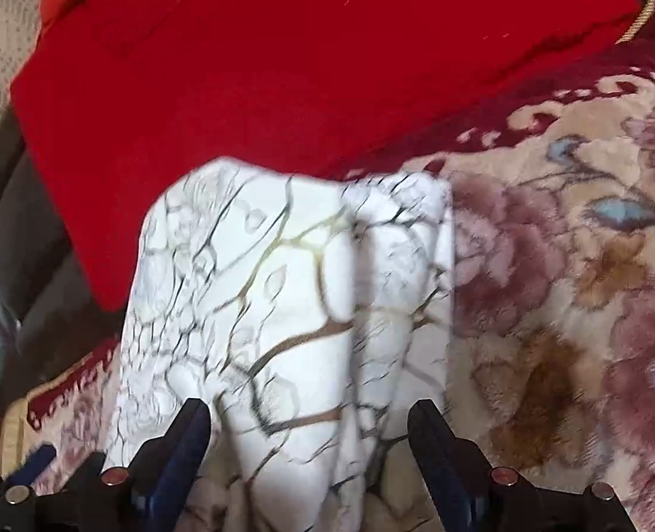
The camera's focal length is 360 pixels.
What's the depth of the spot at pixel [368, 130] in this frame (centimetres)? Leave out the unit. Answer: 36.1
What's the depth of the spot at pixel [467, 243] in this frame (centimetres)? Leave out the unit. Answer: 21.4
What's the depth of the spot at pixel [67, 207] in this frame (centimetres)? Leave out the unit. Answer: 45.1
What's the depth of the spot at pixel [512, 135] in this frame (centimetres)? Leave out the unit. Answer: 25.3
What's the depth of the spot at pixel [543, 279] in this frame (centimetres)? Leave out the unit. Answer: 17.0
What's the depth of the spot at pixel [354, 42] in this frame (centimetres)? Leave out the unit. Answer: 33.5
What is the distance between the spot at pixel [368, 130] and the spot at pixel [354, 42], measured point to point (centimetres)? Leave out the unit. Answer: 10.2
